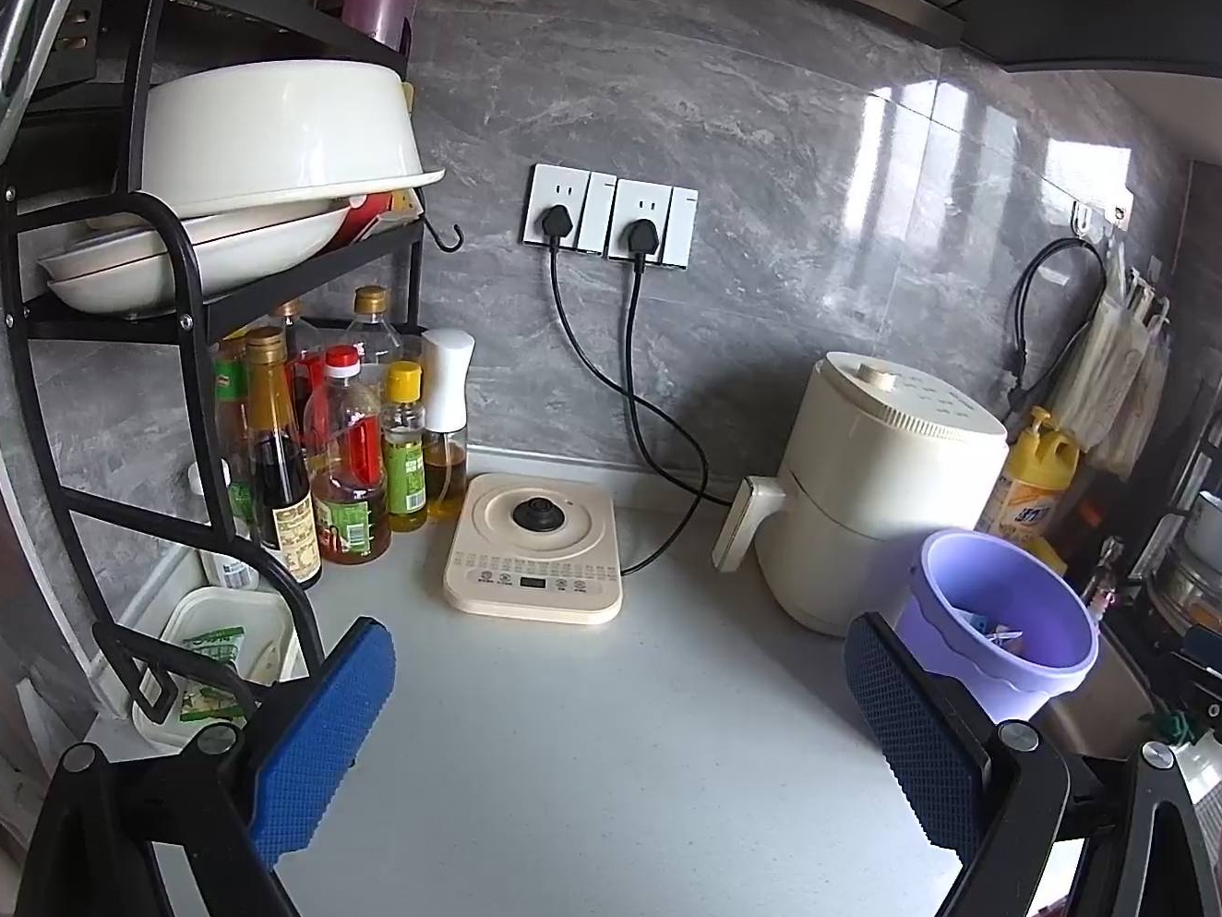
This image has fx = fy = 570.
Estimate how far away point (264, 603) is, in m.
0.434
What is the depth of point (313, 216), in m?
0.238
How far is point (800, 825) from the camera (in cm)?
35.6
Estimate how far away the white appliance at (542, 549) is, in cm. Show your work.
Real size ≈ 16.9 cm
Edge pixels: (453, 540), (618, 558)
Size in pixels = √((618 − 453)² + (558 − 540)²) = 166 px
Distance = focal length × real size / size in pixels = 570 × 16.9 / 166 = 58.0 cm
